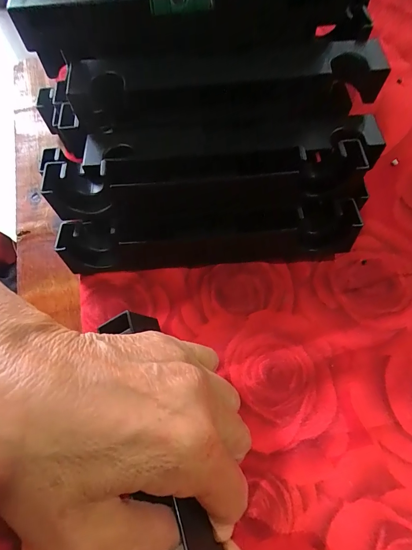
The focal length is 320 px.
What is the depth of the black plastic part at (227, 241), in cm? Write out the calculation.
Edges: (57, 252), (361, 228)
Physical span ≈ 21.1 cm
Span in the image = sqrt((361 - 57)^2 + (252 - 228)^2) = 305 px
Distance from the camera = focal length * physical span / span in the image = 320 * 21.1 / 305 = 22.1 cm
